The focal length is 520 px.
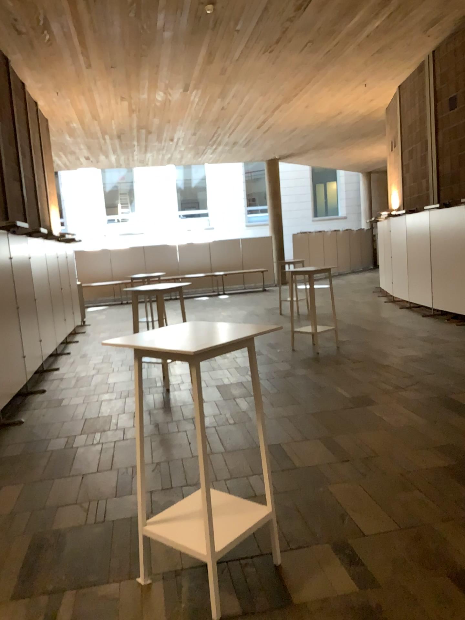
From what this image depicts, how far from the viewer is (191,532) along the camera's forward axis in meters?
2.33

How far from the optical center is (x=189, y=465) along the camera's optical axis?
12.4ft

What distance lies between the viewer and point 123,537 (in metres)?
2.88

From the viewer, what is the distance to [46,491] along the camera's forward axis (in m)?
3.52

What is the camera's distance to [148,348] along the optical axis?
2.13 m

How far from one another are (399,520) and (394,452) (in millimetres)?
900

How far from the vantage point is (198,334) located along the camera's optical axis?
7.36ft

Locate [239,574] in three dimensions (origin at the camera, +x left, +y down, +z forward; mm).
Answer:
(-40, 1289, 2473)

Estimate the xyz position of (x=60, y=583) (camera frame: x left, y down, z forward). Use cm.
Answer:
(83, 136, 252)

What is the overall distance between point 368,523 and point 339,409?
183cm

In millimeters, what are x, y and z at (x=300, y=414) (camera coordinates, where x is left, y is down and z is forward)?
(-608, 980, 4586)

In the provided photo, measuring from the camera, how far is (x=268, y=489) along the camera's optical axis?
287cm

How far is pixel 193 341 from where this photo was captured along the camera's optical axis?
7.07ft

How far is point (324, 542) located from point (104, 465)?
1.87m

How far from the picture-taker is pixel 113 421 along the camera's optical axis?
4.78 metres

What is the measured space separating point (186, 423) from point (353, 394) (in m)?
1.61
